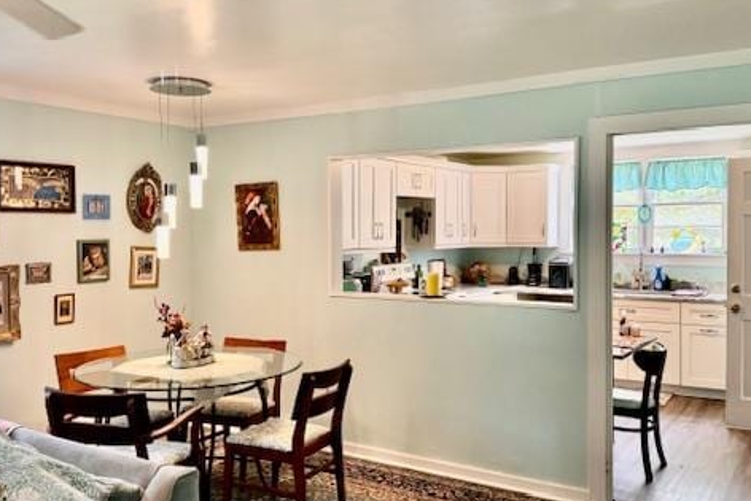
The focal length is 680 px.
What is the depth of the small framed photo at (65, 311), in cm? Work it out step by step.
Edges: (64, 293), (64, 325)
Physical size ≈ 20.9 cm
Size in the image = 325 − 293 = 32 px
Distance = focal length × physical size / size in the image = 680 × 20.9 / 32 = 444.1 cm
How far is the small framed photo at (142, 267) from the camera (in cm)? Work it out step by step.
Edges: (144, 245), (144, 288)
Physical size ≈ 31.2 cm
Size in the image = 288 − 245 = 43 px
Distance = focal length × physical size / size in the image = 680 × 31.2 / 43 = 493.4 cm
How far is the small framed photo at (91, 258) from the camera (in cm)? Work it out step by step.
Edges: (93, 239), (93, 283)
Physical size ≈ 29.8 cm
Size in the image = 283 − 239 = 44 px
Distance = focal length × physical size / size in the image = 680 × 29.8 / 44 = 460.5 cm
